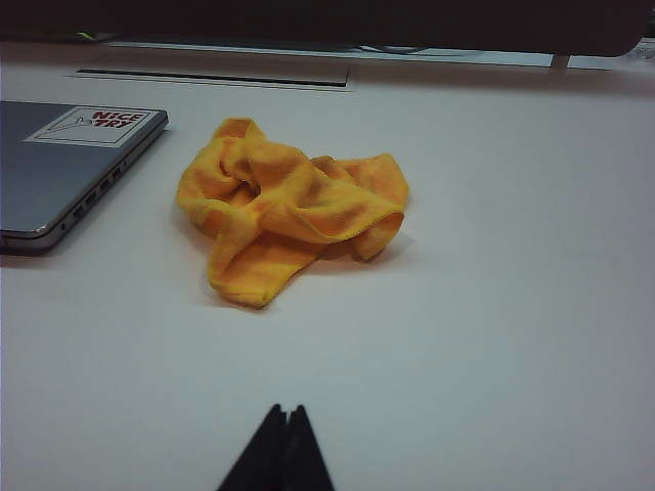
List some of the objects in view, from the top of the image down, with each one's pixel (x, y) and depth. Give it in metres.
- gray laptop: [56, 161], 0.392 m
- yellow cloth: [270, 210], 0.319 m

